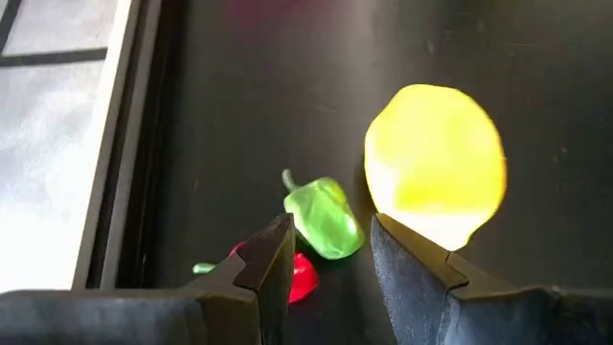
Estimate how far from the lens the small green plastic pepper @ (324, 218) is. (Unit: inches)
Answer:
5.0 in
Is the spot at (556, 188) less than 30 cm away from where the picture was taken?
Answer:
yes
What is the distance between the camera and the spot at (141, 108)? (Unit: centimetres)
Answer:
15.7 cm
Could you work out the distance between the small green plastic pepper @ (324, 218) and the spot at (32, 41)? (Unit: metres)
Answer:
1.851 m
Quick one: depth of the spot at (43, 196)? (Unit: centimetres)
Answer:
110.7 cm
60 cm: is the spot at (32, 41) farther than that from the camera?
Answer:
yes
